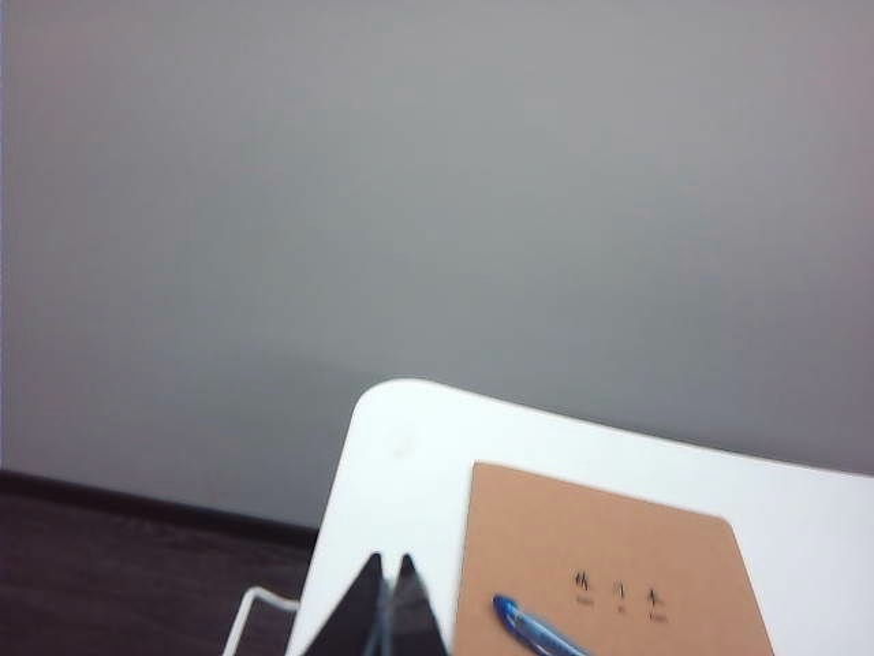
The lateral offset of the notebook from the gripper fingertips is 11.9 cm right.
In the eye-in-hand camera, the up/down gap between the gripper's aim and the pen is 21.2 cm down.
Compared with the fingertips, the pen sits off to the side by 5.1 cm right.
